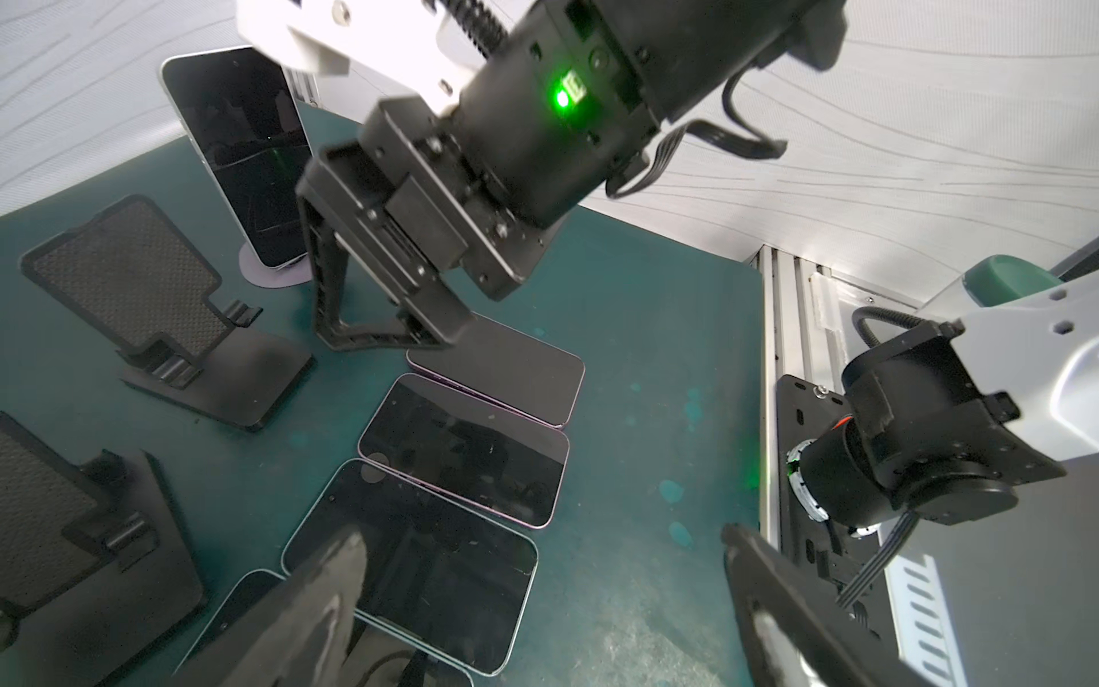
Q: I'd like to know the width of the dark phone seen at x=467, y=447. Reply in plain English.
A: From the image, the width of the dark phone seen at x=467, y=447 is estimated at 7.2 centimetres.
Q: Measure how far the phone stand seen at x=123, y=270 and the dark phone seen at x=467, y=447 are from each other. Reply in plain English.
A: Taking depth into account, the phone stand seen at x=123, y=270 and the dark phone seen at x=467, y=447 are 22.9 centimetres apart.
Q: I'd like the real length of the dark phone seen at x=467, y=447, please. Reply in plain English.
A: The overall length of the dark phone seen at x=467, y=447 works out to 14.9 centimetres.
